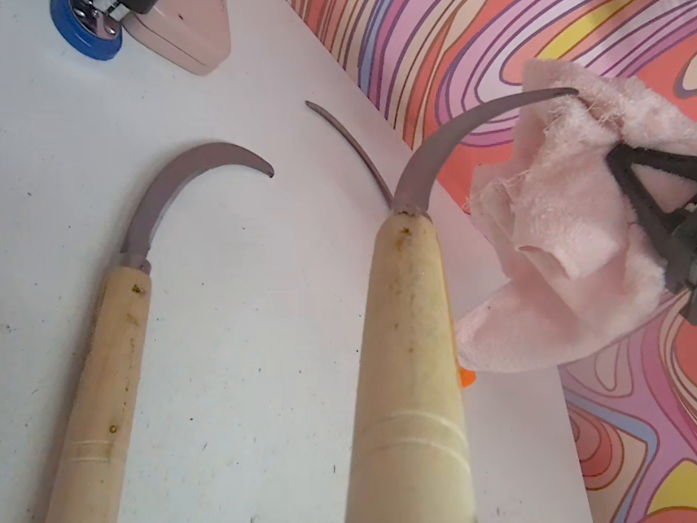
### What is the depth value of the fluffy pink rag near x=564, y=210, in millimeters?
About 331 millimeters from the camera.

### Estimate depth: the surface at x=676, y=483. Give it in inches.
The surface at x=676, y=483 sits about 29 inches away.

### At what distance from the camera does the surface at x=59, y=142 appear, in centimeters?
28 centimeters.

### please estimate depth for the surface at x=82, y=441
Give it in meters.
The surface at x=82, y=441 sits about 0.22 meters away.

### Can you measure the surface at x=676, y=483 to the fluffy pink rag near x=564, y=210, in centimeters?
It's about 62 centimeters.

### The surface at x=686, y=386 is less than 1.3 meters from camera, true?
Yes.

